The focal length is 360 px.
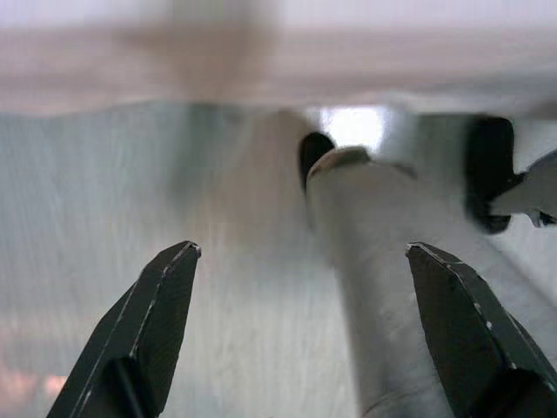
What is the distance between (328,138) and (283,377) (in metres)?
0.467

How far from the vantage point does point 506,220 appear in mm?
578

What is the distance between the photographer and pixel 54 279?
2.260ft

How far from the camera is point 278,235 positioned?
0.599 meters

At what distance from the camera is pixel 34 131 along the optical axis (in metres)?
0.593

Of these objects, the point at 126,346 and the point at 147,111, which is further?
the point at 147,111

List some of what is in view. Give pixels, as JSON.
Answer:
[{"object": "pale band", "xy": [278, 70]}]

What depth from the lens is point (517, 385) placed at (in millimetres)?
66

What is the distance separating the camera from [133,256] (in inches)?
25.59

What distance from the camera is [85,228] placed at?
2.107ft

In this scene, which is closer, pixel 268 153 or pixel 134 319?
pixel 134 319

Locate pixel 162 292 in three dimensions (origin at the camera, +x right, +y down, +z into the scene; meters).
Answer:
(-0.027, 0.019, 0.081)

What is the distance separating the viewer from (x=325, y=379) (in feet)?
2.240

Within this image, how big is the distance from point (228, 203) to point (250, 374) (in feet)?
1.166

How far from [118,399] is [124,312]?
0.054 feet

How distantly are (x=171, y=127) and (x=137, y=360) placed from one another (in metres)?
0.550

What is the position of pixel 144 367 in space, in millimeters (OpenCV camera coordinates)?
(-27, 31, 69)

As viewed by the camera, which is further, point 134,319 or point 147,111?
point 147,111
